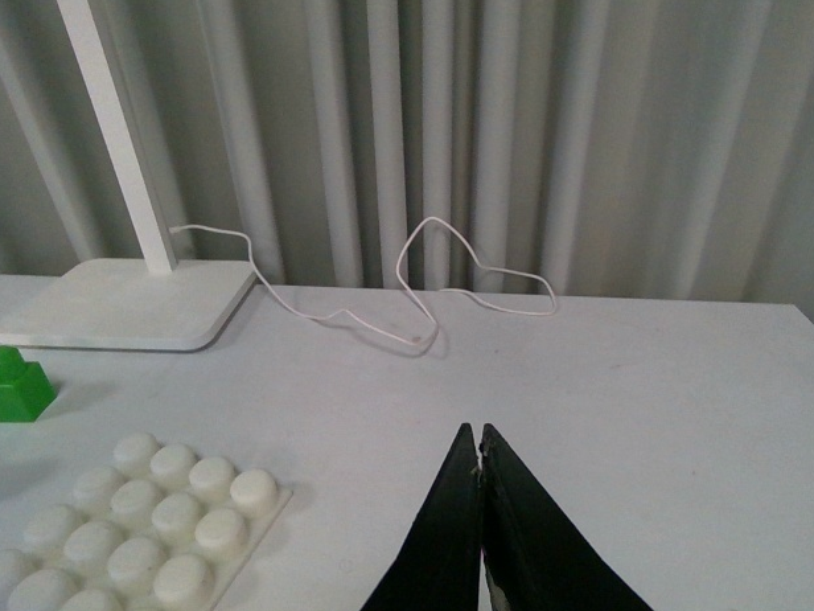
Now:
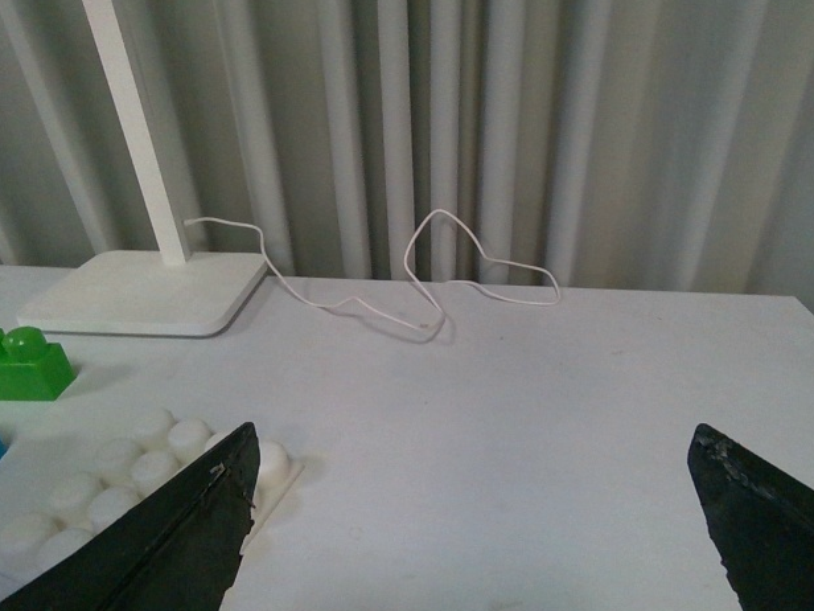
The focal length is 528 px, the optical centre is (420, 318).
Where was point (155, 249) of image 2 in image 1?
[139, 257]
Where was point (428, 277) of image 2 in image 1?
[421, 284]
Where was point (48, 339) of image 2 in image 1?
[26, 357]
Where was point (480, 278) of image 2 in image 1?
[474, 286]
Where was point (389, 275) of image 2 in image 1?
[381, 283]
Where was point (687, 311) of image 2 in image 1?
[686, 320]
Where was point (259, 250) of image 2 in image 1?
[247, 258]
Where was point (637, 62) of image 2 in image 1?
[635, 65]
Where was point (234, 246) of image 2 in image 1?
[221, 252]
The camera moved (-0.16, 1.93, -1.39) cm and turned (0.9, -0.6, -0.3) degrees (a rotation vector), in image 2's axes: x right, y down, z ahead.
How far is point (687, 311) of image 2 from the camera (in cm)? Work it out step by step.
Match in image 1: (686, 320)
Lens distortion: small
Without the rotation = (686, 320) rotated by (-0.9, 0.6, 0.3) degrees = (693, 330)
Shift in y = 330 - 311 = 19 px
Pixels from centre = 330 - 318 = 12 px
Depth = (focal length · move down - pixels from centre · move ahead) / shift = (528 · 1.93 - 12 · (-1.39)) / 19 = (1019.04 - (-16.68)) / 19 = 1035.72 / 19 = 54.5 cm
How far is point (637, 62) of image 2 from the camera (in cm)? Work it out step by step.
Match in image 1: (635, 65)
Lens distortion: small
Without the rotation = (635, 65) rotated by (-0.9, 0.6, 0.3) degrees = (641, 75)
Shift in y = 75 - 62 = 13 px
Pixels from centre = 75 - 318 = -243 px
Depth = (focal length · move down - pixels from centre · move ahead) / shift = (528 · 1.93 - (-243) · (-1.39)) / 13 = (1019.04 - 337.77) / 13 = 681.27 / 13 = 52.4 cm
